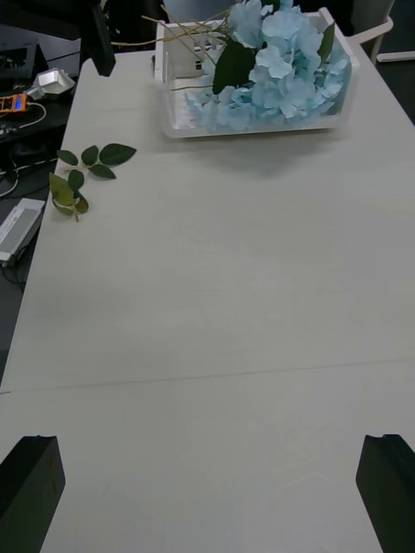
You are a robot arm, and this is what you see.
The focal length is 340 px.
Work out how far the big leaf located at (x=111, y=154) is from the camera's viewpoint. 67.2 cm
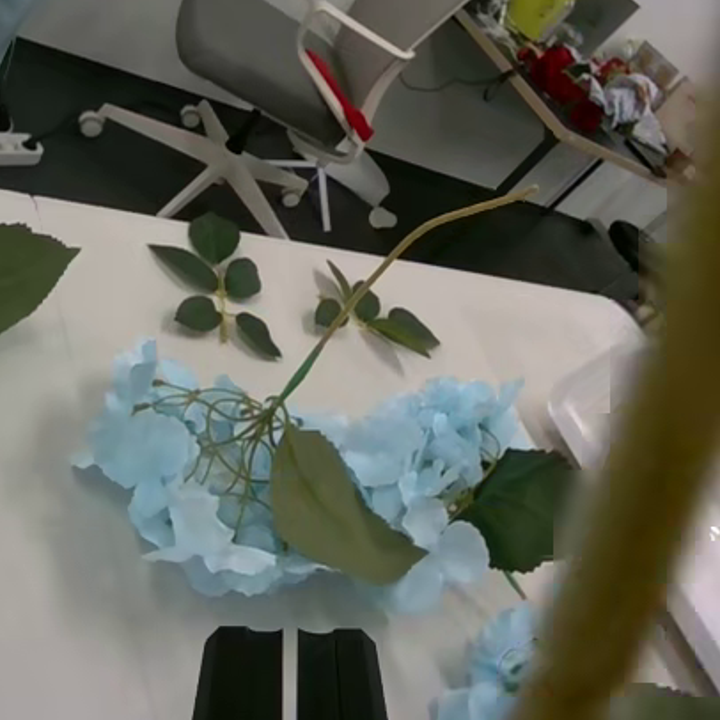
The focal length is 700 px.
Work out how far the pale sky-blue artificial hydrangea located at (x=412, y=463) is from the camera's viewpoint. 43.9 cm
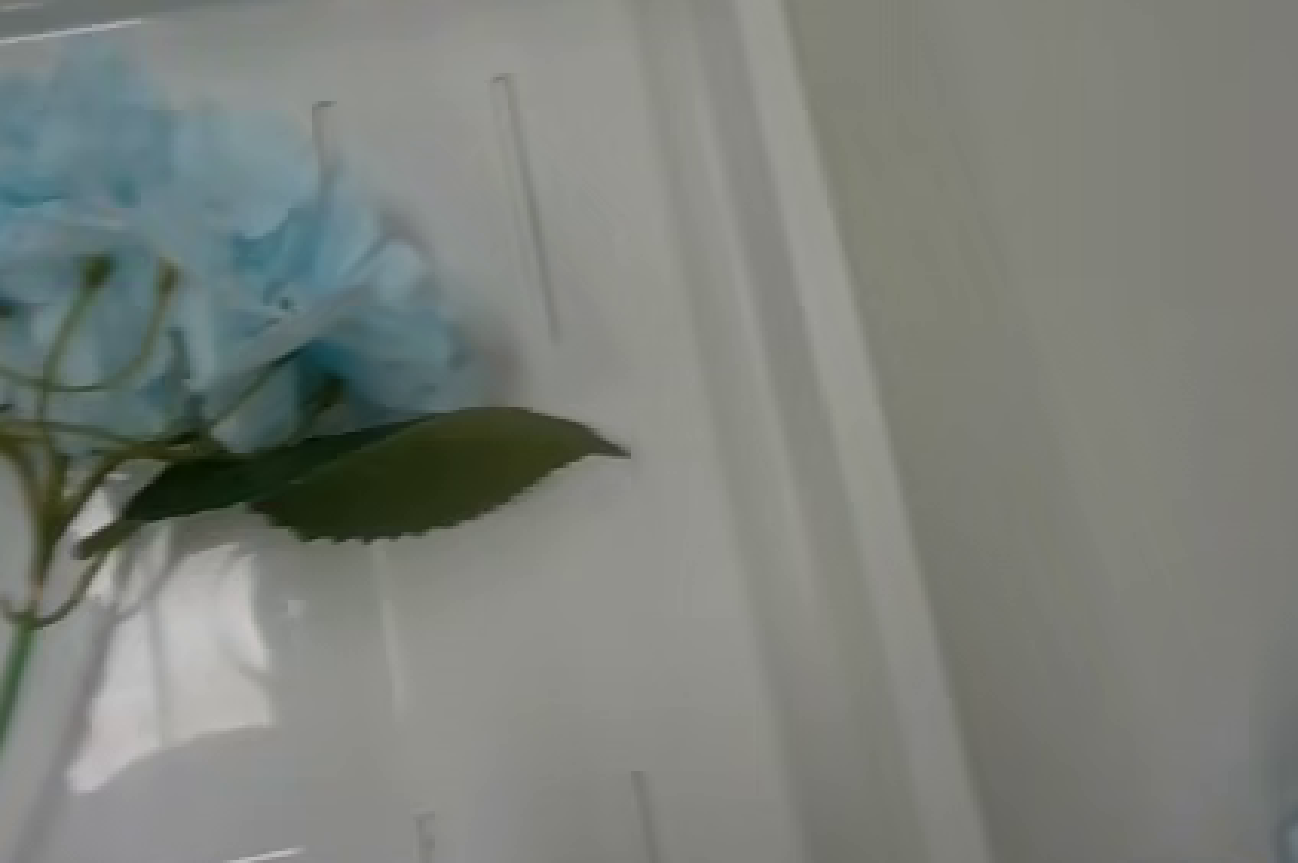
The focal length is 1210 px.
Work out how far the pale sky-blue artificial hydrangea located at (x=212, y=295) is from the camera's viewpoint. 24.2 cm
